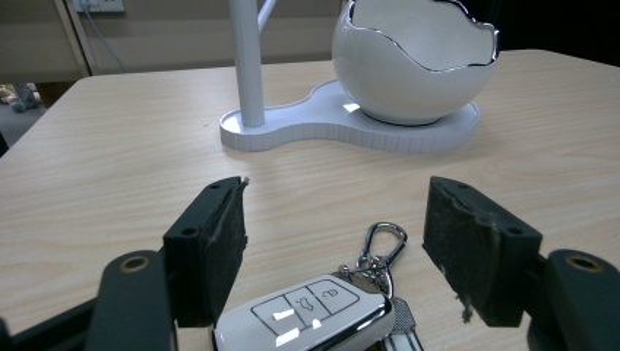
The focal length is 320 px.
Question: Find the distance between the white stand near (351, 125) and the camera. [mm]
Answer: 270mm

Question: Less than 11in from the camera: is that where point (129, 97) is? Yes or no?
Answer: no

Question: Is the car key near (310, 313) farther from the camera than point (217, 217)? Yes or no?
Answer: yes

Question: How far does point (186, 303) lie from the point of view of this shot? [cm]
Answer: 7.0cm

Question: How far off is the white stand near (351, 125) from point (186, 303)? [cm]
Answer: 22.1cm

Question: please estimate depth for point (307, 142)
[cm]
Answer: 27.3cm

